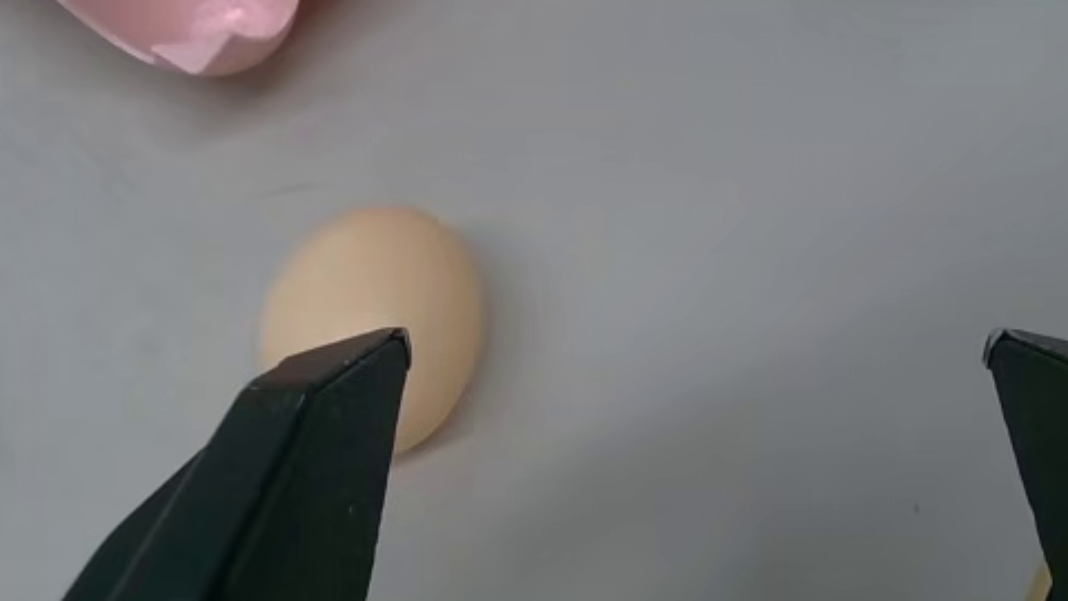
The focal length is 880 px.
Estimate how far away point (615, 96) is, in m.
0.208
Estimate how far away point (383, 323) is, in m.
0.149
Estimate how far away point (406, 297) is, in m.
0.152
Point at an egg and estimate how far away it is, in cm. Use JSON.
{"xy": [377, 268], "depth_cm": 15.2}
